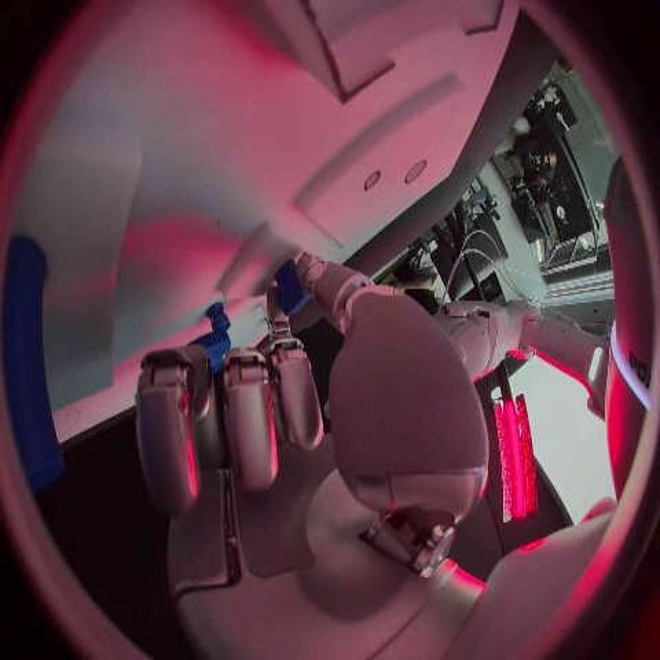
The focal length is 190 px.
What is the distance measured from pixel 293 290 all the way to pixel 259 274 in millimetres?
26

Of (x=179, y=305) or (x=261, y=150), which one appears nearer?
(x=261, y=150)

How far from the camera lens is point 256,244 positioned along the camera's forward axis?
3.66 inches

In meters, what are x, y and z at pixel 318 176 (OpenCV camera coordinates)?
(-0.003, -0.061, 0.081)

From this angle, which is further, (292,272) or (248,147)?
(292,272)

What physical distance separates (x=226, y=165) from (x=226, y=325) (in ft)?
0.302

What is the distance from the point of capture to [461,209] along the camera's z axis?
466 mm

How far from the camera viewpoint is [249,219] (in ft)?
0.258

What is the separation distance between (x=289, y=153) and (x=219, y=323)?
0.328ft

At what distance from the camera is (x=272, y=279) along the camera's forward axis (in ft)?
0.460

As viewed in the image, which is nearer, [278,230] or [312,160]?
[312,160]

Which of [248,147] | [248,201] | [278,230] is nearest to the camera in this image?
[248,147]

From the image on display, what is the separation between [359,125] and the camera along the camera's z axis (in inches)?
2.54

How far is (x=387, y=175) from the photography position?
102 millimetres

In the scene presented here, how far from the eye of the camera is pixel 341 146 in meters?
0.072

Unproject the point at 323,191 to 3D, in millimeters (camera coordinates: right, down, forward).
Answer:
(0, -57, 86)

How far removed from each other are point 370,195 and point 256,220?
81 mm

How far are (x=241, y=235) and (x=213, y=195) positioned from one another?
0.093 ft

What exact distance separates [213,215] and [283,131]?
38 millimetres

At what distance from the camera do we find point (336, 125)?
6.1 cm

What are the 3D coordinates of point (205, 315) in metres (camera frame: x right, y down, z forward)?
(-0.088, -0.008, 0.121)

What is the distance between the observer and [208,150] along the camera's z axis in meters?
0.041

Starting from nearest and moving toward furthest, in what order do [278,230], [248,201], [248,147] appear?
[248,147] < [248,201] < [278,230]
